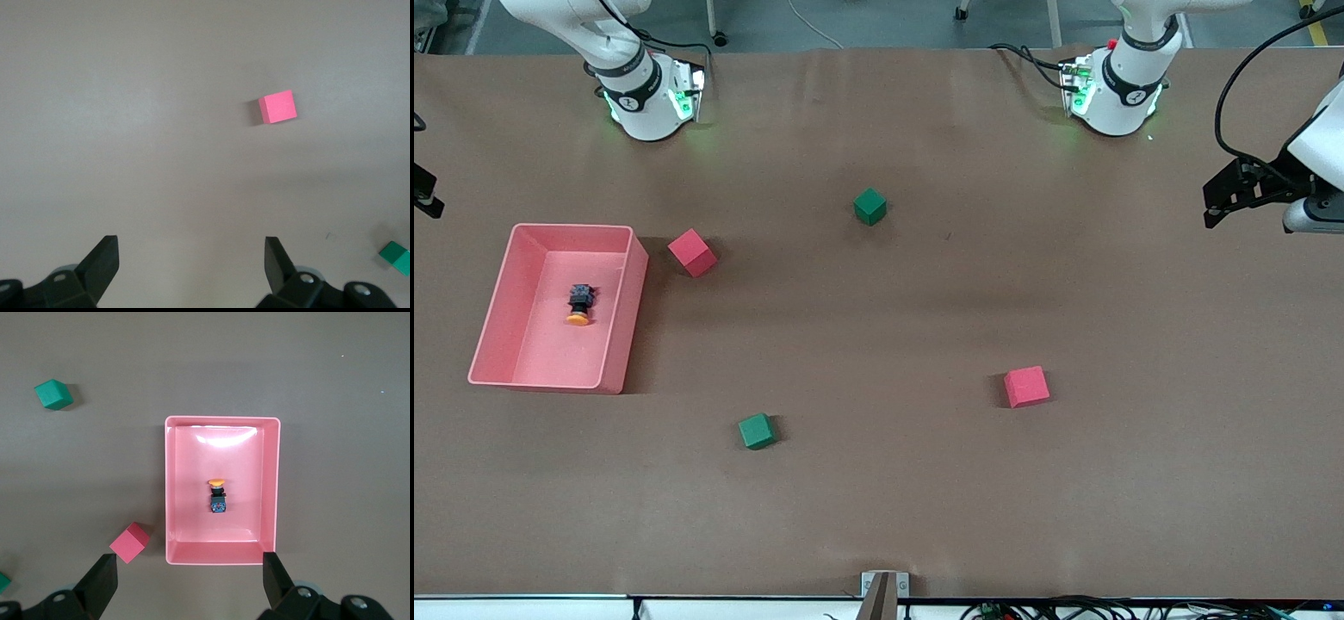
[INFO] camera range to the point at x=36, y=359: 588 millimetres
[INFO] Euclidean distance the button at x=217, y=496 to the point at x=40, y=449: 453 millimetres
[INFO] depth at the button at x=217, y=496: 595 millimetres
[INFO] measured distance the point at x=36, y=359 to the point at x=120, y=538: 473 millimetres
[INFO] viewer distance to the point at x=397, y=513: 634 millimetres
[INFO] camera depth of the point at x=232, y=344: 589 millimetres
